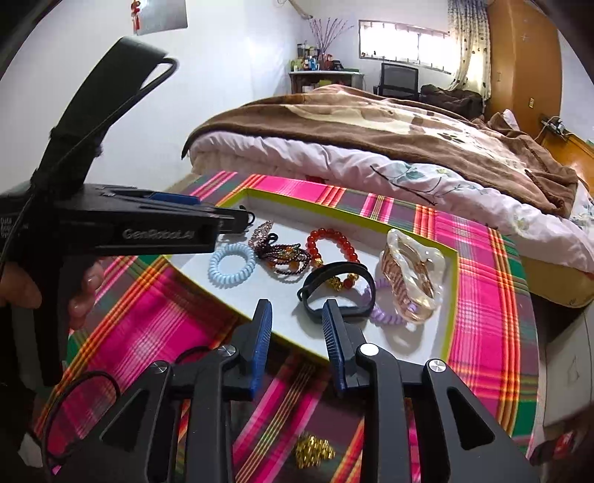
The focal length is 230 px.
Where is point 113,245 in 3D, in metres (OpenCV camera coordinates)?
(-0.071, -0.001, 0.068)

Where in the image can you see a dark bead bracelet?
[285,258]

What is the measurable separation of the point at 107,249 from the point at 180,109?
5.246 feet

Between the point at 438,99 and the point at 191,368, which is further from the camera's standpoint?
the point at 438,99

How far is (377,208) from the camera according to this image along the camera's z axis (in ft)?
1.002

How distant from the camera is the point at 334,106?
83.2 centimetres

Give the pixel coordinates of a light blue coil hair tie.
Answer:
(232,261)

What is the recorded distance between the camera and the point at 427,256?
18.5 cm

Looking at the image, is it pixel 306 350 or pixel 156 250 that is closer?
pixel 156 250

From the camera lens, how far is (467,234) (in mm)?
257

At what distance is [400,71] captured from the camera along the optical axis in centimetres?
171.3

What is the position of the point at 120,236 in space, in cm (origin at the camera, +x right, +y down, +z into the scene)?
(-6.8, -0.5, 7.0)

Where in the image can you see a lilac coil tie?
[386,312]

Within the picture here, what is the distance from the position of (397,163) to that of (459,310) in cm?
46.0

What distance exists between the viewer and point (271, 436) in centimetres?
12.4

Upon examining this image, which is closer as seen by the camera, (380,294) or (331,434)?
(331,434)

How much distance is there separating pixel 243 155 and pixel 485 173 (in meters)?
0.818

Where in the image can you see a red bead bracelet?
(330,241)

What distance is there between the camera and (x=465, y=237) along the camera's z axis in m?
0.253

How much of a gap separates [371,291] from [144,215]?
0.578ft

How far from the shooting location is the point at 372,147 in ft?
1.905

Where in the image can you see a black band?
[333,288]
